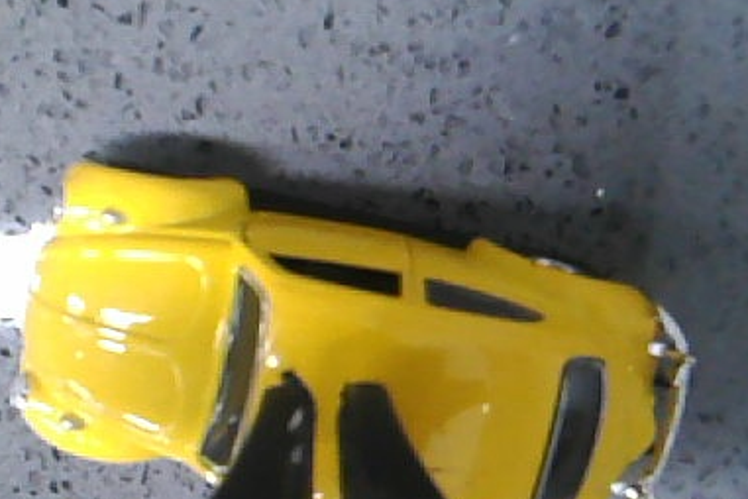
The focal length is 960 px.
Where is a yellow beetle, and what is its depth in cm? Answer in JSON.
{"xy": [533, 376], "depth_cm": 13.8}
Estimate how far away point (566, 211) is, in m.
0.17
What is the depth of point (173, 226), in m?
0.14
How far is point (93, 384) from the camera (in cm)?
14.4
